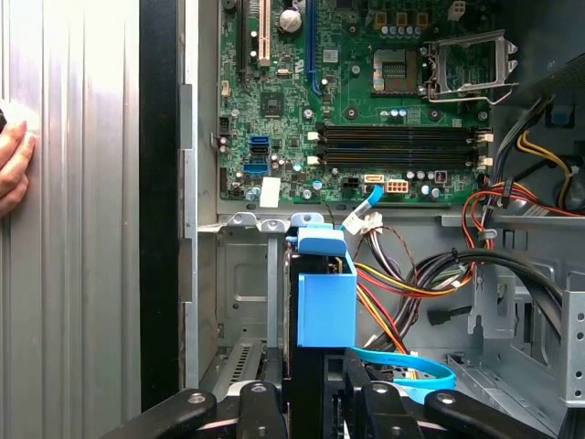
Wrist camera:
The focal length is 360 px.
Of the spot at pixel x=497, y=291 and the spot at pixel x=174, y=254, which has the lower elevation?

spot at pixel x=497, y=291

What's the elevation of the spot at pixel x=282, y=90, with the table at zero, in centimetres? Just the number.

1.5

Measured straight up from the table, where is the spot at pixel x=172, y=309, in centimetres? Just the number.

17.2

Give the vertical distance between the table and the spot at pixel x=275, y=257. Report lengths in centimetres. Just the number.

15.1

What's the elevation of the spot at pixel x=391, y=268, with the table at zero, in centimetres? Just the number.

3.2

